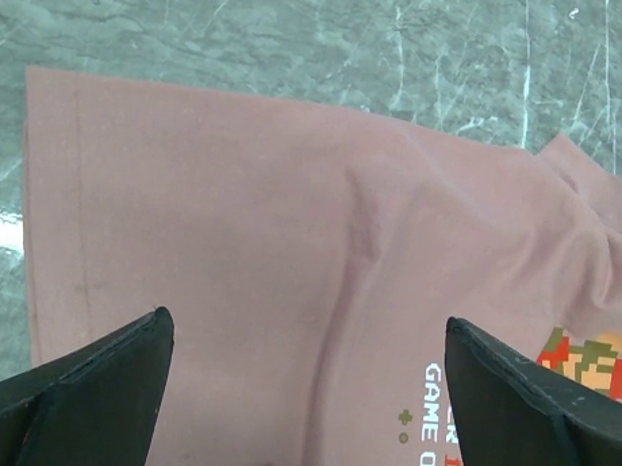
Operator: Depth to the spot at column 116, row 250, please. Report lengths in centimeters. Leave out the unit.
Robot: 31.1
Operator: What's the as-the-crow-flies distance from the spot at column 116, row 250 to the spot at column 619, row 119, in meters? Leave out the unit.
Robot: 0.459
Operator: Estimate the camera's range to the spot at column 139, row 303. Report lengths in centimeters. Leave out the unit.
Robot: 31.0
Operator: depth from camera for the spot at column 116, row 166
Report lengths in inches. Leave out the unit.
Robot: 12.6
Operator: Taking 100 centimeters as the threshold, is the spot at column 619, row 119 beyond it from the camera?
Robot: no
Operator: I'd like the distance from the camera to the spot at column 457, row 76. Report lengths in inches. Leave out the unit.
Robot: 16.9
